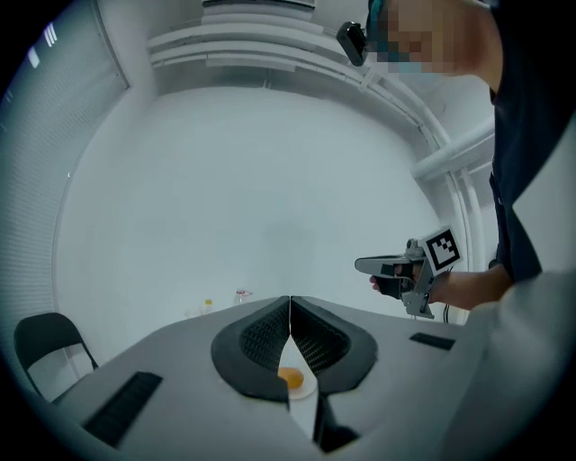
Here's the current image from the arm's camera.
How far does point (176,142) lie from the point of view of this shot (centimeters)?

67.5 cm

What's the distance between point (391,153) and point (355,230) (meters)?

1.172 m

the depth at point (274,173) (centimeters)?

77.8 cm

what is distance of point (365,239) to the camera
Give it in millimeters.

828 mm

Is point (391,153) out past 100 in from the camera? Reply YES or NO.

NO

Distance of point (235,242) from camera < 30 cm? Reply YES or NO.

NO

